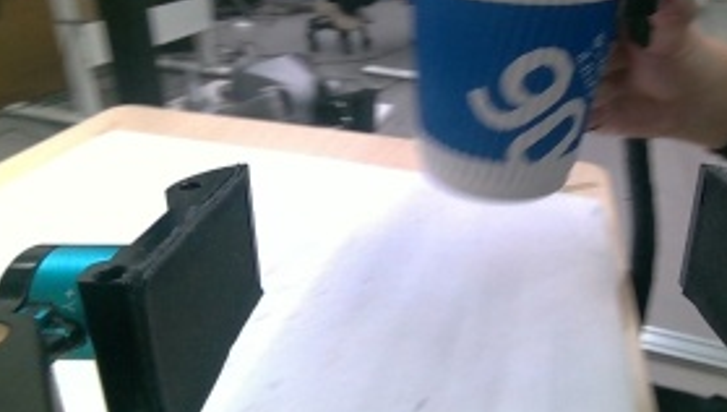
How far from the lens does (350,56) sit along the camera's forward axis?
312.8 centimetres

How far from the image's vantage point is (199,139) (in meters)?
0.606

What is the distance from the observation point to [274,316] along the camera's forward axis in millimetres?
362

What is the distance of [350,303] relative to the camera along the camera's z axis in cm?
37.1

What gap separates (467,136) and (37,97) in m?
2.722

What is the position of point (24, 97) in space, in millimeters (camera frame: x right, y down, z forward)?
(-1389, -449, 2459)

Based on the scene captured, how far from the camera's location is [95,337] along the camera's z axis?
0.071m

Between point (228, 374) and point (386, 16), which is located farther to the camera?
point (386, 16)

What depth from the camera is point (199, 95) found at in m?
2.241

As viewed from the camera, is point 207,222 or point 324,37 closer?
point 207,222

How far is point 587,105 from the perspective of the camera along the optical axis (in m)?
0.179

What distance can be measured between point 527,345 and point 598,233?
15.6cm

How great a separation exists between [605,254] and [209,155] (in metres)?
0.376

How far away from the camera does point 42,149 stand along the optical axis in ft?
1.903

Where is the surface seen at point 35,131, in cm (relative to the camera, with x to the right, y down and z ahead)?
(-123.0, -28.2, 224.8)

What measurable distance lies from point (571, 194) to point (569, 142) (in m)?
0.341

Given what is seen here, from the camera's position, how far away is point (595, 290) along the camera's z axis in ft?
1.251

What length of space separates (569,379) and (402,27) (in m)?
3.625

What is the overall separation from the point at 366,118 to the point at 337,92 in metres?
0.155

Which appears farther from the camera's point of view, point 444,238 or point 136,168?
point 136,168

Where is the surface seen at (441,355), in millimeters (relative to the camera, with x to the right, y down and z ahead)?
(46, 88, 330)

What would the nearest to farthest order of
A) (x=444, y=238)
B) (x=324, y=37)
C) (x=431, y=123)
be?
(x=431, y=123), (x=444, y=238), (x=324, y=37)

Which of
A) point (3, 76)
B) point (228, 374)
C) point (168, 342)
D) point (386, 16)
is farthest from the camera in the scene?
point (386, 16)
